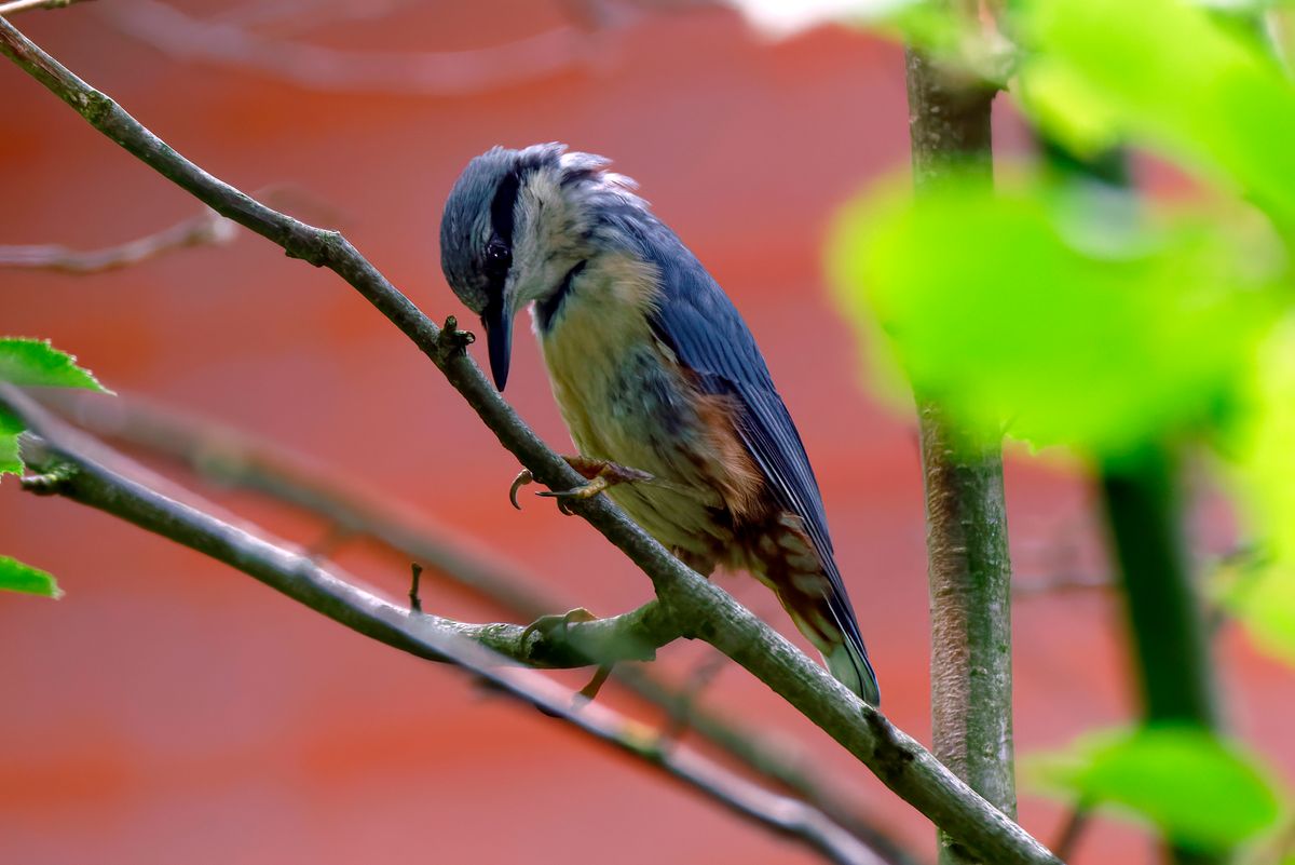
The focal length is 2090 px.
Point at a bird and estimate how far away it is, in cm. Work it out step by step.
Position in the image: (650, 379)
Opposite edges: (484, 154), (880, 698)
Span in pixels = sqrt((880 - 484)**2 + (698 - 154)**2) = 673 px
Real span ~ 11.8 cm
Distance = focal length * real span / span in pixels = 2090 * 11.8 / 673 = 36.6 cm
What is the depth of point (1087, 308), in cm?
16.9
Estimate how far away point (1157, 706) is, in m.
0.293
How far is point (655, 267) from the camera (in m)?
0.370
